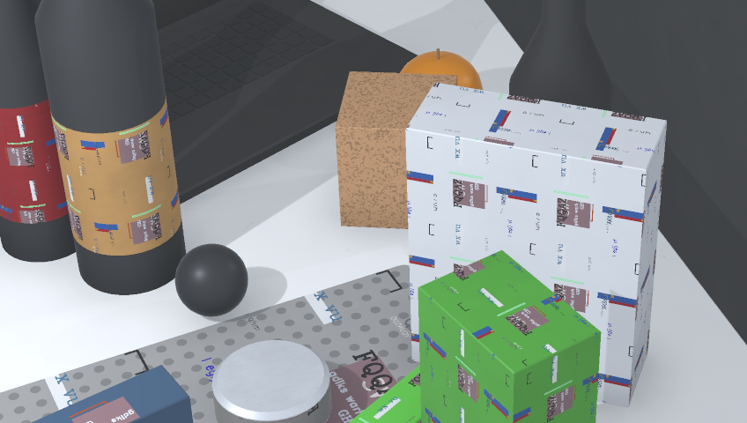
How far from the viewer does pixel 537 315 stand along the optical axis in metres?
1.035

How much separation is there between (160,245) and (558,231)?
34.7 centimetres

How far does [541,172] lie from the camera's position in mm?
1103

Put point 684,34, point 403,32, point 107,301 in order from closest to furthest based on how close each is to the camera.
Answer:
point 107,301 → point 684,34 → point 403,32

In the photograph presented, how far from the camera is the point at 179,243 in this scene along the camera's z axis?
52.45 inches

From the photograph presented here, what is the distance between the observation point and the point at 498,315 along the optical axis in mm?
1036

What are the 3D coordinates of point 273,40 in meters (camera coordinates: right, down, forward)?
(-0.097, -0.166, 1.612)

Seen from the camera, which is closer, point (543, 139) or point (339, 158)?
point (543, 139)

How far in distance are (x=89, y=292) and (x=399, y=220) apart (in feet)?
0.854

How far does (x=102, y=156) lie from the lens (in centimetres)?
124.4

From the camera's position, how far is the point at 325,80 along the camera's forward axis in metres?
1.552

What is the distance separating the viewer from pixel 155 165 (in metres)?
1.269

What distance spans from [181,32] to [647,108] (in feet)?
1.537

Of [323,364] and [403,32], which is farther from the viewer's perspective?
[403,32]

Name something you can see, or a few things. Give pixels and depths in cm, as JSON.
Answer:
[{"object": "box", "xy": [542, 208], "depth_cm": 112.0}]

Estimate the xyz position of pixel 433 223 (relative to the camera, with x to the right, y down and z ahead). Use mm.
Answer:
(42, 8, 1161)

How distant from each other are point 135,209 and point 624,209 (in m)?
0.394

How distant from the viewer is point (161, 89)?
1.252 metres
